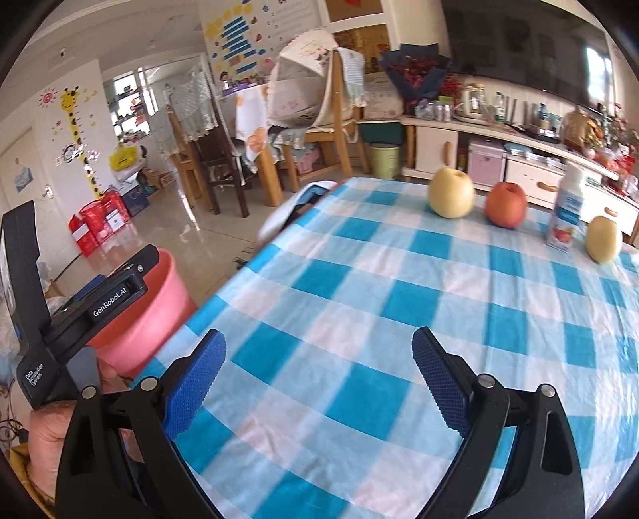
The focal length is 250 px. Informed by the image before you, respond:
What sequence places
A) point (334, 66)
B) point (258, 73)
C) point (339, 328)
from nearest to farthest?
point (339, 328) < point (334, 66) < point (258, 73)

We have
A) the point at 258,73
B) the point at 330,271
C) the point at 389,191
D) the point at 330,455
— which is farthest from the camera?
the point at 258,73

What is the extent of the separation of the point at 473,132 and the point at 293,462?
148.3cm

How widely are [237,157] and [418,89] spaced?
1120 mm

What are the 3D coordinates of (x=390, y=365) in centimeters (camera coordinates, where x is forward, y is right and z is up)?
(19.9, 6.1, -8.9)

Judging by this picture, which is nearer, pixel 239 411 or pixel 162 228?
pixel 239 411

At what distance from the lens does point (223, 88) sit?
1.15m

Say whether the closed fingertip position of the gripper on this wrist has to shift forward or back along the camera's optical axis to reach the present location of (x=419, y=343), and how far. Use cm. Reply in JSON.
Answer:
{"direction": "back", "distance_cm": 2.7}

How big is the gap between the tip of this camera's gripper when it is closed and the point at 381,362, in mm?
104

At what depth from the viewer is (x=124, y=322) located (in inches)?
13.02

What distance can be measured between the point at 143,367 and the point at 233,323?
0.458 ft

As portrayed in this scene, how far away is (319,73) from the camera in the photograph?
1.01 meters

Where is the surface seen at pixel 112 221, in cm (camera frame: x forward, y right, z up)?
(203.3, -238.5, 48.7)

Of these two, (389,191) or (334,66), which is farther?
(334,66)

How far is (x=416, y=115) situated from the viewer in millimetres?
1119

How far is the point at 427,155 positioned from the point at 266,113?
95.8 centimetres

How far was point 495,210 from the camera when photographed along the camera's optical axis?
0.30 meters

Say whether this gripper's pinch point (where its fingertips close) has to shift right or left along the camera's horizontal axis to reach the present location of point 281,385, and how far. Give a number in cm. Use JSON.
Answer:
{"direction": "left", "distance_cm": 3.7}

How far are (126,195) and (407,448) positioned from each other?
3.30 m

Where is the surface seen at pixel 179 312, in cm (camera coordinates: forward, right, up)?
(28.3, -18.7, -6.4)

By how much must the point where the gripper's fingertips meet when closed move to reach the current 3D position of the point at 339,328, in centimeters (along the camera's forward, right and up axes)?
(10.9, 1.7, -2.7)

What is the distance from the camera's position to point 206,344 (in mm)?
94

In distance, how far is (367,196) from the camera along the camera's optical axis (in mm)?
452

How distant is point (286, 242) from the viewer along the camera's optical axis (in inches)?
14.39

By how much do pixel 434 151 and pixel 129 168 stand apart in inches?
125.86

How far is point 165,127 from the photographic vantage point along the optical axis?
4.145 feet

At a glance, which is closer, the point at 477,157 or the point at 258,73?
the point at 477,157
